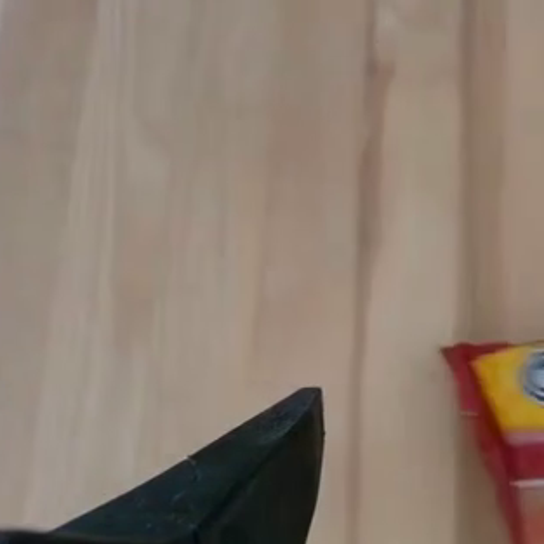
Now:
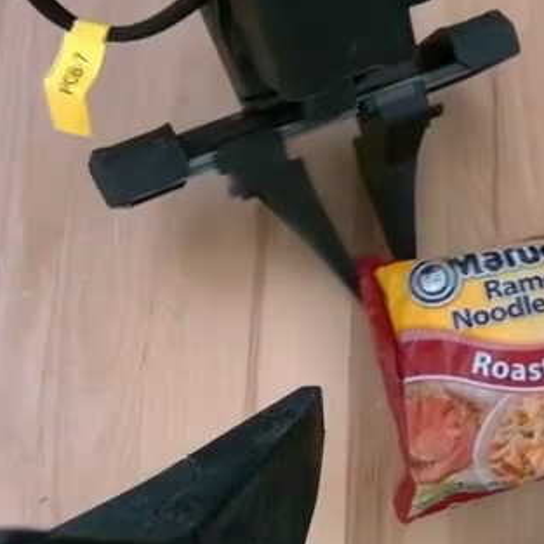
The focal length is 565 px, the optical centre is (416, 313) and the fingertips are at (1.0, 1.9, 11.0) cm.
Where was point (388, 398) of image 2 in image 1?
[497, 502]
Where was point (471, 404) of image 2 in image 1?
out of view
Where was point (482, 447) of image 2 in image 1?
out of view
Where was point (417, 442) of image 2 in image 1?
out of view
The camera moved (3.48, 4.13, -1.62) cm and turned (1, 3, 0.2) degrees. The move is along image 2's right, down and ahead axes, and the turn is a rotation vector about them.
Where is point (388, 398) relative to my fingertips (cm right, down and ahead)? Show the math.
Same point in image 1: (497, 502)
Lens distortion: small
Corrected for the turn = (497, 502) rotated by (-1, -3, -0.2) degrees = (468, 512)
Disparity in y = 512 − 398 = 114 px
Pixels from centre = 512 − 313 = 199 px
Depth = (focal length × move down − pixels from centre × move ahead) ÷ disparity = (565 × 4.13 − 199 × (-1.62)) ÷ 114 = (2333.45 − (-322.38)) ÷ 114 = 2655.83 ÷ 114 = 23.3 cm
Right of the camera = (x − centre x) × depth ÷ focal length = (388 − 416) × 23.3 ÷ 565 = -1.2 cm
Down from the camera = (y − centre y) × depth ÷ focal length = (398 − 313) × 23.3 ÷ 565 = 3.5 cm
Offset = (right, down, depth) − fingertips = (-1.2, 3.5, 23.3) − (1.0, 1.9, 11.0) = (-2.2, 1.6, 12.3) cm
Between the fingers? no
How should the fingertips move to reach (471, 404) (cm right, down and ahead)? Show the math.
Same point in image 1: out of view, so can't triangulate
Estimated depth ≈ 22.7 cm
Right of the camera = (x − centre x) × depth ÷ focal length = (471 − 416) × 22.7 ÷ 565 = 2.2 cm
Down from the camera = (y − centre y) × depth ÷ focal length = (404 − 313) × 22.7 ÷ 565 = 3.7 cm
Offset = (right, down, depth) − fingertips = (2.2, 3.7, 22.7) − (1.0, 1.9, 11.0) = (1.2, 1.8, 11.7) cm
Between the fingers? no
